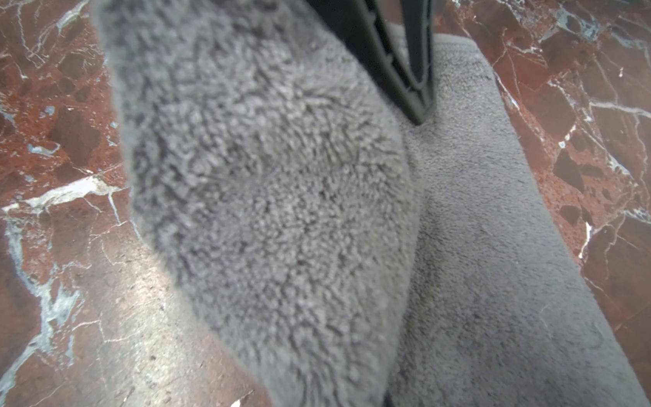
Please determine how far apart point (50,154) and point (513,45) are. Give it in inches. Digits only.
13.7
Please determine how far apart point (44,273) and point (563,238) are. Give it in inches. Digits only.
12.2
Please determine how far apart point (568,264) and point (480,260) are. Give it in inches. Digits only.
2.5
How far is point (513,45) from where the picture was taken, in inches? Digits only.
8.7
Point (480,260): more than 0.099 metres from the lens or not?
Yes
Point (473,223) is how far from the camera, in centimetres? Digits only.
16.1
